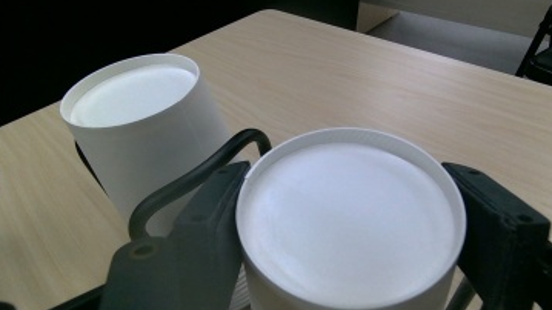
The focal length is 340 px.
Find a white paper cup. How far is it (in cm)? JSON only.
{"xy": [139, 108], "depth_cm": 12.2}
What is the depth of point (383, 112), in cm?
35.4
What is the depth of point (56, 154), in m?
0.352
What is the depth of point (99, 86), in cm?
13.7
